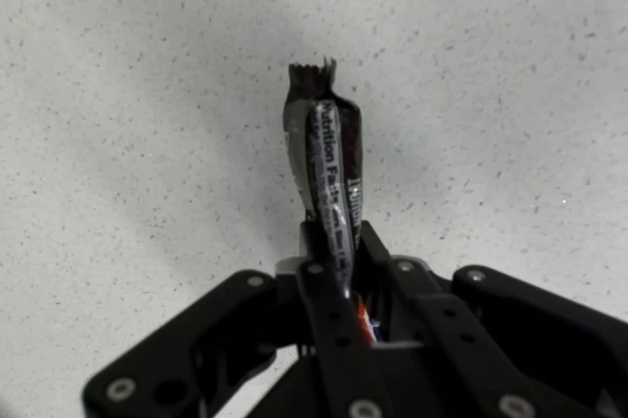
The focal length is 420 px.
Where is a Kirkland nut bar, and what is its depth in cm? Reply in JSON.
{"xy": [321, 114], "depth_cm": 13.4}
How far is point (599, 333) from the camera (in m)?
0.093
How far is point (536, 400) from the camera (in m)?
0.070
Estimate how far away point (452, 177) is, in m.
0.203
